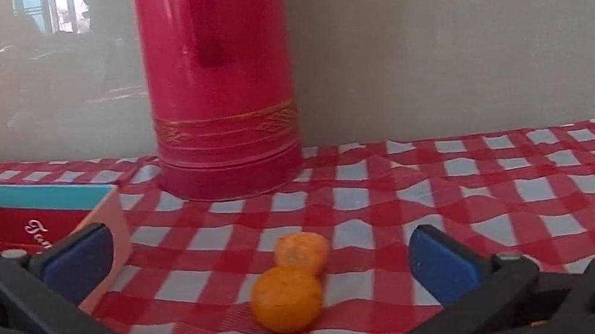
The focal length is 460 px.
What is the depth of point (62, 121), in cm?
61.3
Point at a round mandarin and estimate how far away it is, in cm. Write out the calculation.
Position in the image: (285, 300)
Opposite edges: (250, 300), (322, 300)
Size in the image = 322 - 250 = 72 px
Actual size ≈ 3.8 cm
Depth = focal length × actual size / size in the image = 460 × 3.8 / 72 = 24.3 cm
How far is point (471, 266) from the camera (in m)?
0.093
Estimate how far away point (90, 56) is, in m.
0.578
